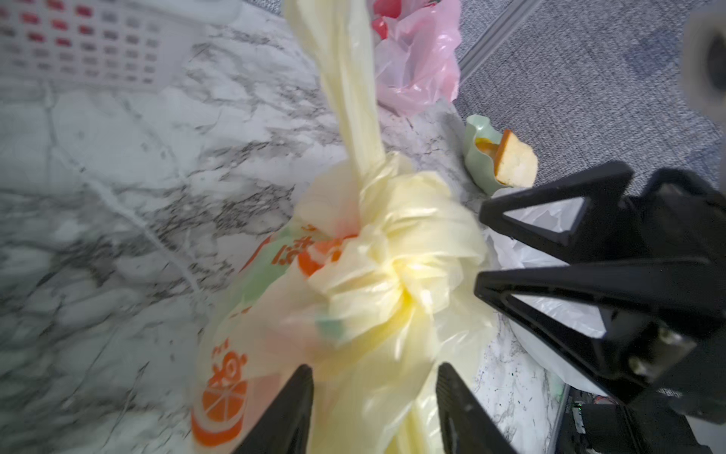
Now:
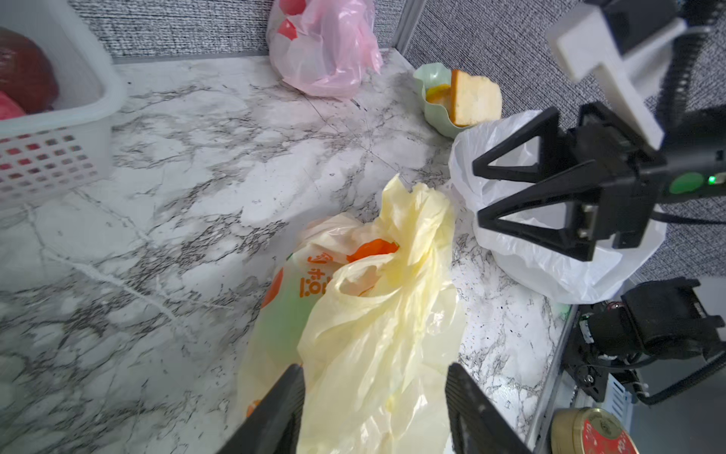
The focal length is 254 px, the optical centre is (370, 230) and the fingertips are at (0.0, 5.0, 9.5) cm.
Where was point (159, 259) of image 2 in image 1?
[194, 210]
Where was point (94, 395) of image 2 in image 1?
[70, 369]
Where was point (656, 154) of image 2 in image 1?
out of view
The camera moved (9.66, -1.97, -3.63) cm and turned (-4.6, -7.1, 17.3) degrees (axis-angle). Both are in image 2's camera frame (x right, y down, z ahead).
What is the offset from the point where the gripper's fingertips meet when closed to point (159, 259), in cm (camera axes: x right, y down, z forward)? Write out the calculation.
Match in image 1: (194, 210)
Lens distortion: small
Without the rotation = (194, 210) rotated by (4.6, 7.1, -17.3) degrees = (235, 237)
Parallax in x = 235 - 159 = 76 px
Pixels from centre = 235 - 370 = -135 px
Depth = (focal length · move right - pixels from centre · move ahead) / parallax = (254 · 9.66 - (-135) · (-3.63)) / 76 = (2453.64 - 490.05) / 76 = 1963.59 / 76 = 25.8 cm
Right of the camera ≈ -21.6 cm
Down from the camera ≈ 2.7 cm
From the fingertips = (right, down, depth) - fingertips = (-21.6, 2.7, 25.8) - (0.0, 5.0, 9.5) = (-21.6, -2.3, 16.3) cm
Between the fingers? no
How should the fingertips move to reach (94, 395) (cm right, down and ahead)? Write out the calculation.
Match in image 1: (70, 369)
Lens distortion: small
Without the rotation = (70, 369) rotated by (4.6, 7.1, -17.3) degrees = (188, 395)
Parallax in x = 188 - 94 = 94 px
Pixels from centre = 188 - 370 = -182 px
Depth = (focal length · move right - pixels from centre · move ahead) / parallax = (254 · 9.66 - (-182) · (-3.63)) / 94 = (2453.64 - 660.66) / 94 = 1792.98 / 94 = 19.1 cm
Right of the camera ≈ -20.9 cm
Down from the camera ≈ 11.6 cm
From the fingertips = (right, down, depth) - fingertips = (-20.9, 11.6, 19.1) - (0.0, 5.0, 9.5) = (-20.9, 6.6, 9.6) cm
Between the fingers? no
